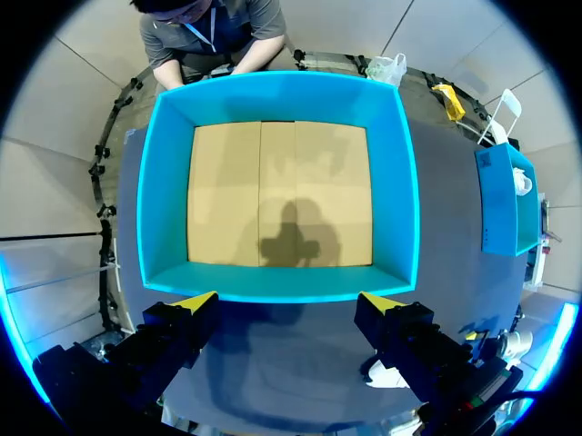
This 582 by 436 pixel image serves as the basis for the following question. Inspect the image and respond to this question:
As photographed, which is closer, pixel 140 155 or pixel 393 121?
pixel 393 121

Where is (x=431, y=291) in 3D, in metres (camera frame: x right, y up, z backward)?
(0.341, -0.165, -0.347)

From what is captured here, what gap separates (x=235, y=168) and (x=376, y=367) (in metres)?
0.534

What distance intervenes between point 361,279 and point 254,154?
281 millimetres

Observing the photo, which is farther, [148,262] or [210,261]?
[210,261]

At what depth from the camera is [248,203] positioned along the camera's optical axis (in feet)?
1.113

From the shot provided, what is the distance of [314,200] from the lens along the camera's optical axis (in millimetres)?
340

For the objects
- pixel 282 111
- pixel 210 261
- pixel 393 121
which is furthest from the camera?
pixel 210 261

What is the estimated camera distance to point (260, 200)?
34.0 cm

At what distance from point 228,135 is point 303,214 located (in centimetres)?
21.3

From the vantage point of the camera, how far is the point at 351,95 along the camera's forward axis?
9.51 inches

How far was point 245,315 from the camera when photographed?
34.4 cm

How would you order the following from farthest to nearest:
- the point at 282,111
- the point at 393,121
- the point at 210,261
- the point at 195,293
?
the point at 210,261
the point at 282,111
the point at 393,121
the point at 195,293

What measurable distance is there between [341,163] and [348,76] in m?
0.167

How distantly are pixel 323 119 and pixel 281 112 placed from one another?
8.2 centimetres

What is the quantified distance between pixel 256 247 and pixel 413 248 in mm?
253

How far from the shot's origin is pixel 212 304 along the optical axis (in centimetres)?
9.0

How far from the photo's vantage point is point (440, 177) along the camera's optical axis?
347mm

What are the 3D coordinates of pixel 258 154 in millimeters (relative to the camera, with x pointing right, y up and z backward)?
(-57, 125, -339)

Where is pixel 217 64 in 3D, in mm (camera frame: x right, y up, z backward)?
(-344, 757, -643)

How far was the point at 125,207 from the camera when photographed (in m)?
0.342

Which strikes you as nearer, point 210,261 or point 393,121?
point 393,121

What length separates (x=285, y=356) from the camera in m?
0.344
